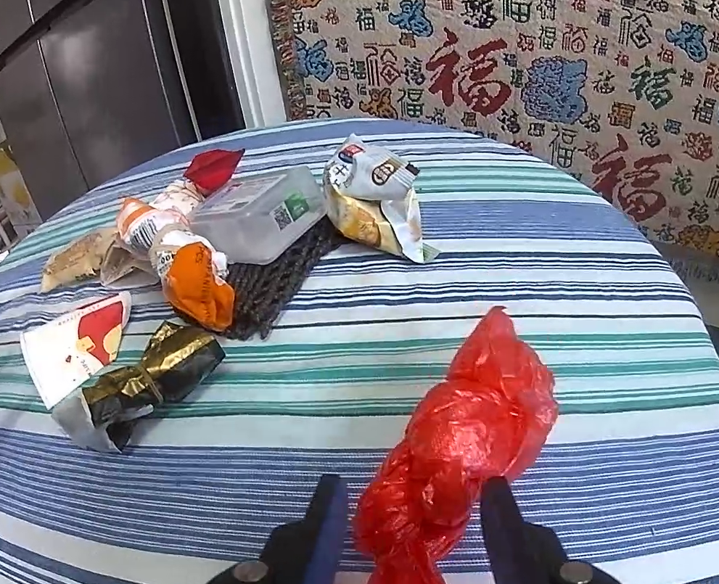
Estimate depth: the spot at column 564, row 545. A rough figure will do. 14 centimeters.
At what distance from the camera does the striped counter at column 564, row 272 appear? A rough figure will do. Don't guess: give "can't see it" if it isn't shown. 26 centimeters.
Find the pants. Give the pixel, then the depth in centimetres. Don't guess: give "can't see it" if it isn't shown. can't see it
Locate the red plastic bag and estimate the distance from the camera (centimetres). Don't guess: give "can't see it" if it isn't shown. column 462, row 433, 12 centimeters
